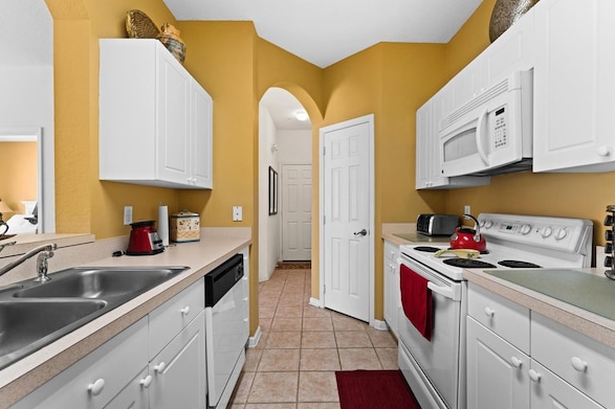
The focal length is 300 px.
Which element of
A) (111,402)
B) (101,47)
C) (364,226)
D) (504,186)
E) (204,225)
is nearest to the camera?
(111,402)

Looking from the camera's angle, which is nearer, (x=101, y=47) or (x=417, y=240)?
(x=101, y=47)

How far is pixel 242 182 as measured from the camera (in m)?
2.57

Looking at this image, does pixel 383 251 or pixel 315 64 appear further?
pixel 315 64

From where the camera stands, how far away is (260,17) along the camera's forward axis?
253 cm

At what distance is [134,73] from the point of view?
165 cm

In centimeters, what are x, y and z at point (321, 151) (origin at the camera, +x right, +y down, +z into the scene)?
(16, -62, 348)

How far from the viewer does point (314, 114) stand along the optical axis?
358 cm

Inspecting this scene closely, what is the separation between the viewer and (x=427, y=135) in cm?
256

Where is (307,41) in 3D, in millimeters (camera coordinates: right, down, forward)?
(4, -1593, 2916)

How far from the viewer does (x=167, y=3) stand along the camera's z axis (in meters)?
2.37

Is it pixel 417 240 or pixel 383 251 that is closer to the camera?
pixel 417 240

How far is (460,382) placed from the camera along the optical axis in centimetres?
133

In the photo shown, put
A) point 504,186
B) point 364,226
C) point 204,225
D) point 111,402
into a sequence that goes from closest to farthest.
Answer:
point 111,402, point 504,186, point 204,225, point 364,226

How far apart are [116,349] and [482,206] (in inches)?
96.4

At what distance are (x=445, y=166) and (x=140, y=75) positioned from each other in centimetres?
205

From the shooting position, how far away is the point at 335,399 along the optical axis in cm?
186

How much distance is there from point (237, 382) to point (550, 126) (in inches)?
90.6

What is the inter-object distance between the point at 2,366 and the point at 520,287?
136cm

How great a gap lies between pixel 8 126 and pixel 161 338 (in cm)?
267

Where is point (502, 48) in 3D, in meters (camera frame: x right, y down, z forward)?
(1.02, -0.81, 1.54)

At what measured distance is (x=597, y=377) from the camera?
71 centimetres

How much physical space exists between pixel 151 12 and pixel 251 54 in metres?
0.77
